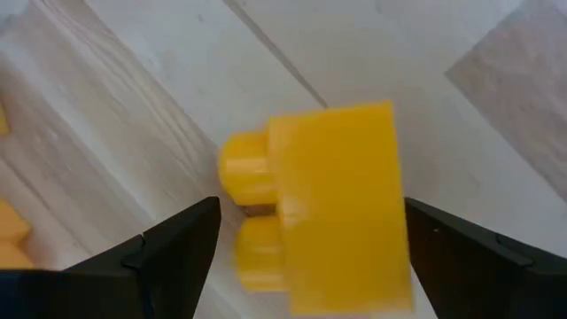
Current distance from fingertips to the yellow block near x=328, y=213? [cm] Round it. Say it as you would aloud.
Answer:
two centimetres
